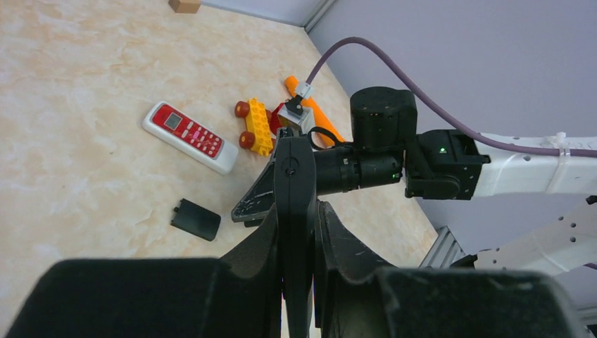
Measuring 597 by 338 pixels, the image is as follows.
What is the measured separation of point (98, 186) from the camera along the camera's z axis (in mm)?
332

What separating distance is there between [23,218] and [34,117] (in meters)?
0.116

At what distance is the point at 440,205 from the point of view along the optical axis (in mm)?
849

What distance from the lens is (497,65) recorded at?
2.254 feet

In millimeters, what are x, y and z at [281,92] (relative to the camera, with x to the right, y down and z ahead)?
(-47, -165, 658)

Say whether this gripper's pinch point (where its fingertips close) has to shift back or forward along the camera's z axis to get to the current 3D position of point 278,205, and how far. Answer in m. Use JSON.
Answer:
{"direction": "back", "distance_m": 0.052}

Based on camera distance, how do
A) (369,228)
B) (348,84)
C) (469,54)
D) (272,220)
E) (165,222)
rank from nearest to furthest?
(272,220), (165,222), (369,228), (469,54), (348,84)

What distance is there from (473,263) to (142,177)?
0.535 meters

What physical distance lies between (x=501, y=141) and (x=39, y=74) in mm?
531

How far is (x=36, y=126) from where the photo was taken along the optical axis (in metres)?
0.322

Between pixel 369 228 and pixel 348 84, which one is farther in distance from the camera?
pixel 348 84

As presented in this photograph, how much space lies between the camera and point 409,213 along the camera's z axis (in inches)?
29.74

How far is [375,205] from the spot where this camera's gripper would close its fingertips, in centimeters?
55.2

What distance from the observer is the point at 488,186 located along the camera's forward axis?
0.335 meters

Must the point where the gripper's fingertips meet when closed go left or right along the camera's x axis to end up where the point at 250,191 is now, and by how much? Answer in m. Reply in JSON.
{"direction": "left", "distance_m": 0.063}

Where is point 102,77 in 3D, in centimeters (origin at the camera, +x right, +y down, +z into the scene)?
(-26.8, -12.2, 40.0)

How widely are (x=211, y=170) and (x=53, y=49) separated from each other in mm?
244

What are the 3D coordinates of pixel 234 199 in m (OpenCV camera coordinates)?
(-0.100, 0.044, 0.440)

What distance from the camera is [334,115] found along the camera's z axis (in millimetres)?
759

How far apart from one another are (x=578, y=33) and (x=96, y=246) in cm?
88.1

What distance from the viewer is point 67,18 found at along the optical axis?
411 mm

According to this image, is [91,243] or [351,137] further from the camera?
[351,137]

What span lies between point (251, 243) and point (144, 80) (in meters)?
0.434

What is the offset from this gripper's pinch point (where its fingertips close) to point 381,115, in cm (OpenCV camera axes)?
(7.9, -7.3, 15.6)

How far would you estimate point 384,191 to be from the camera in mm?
729

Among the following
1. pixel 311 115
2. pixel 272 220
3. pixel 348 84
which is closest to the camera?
pixel 272 220

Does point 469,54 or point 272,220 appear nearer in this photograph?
point 272,220
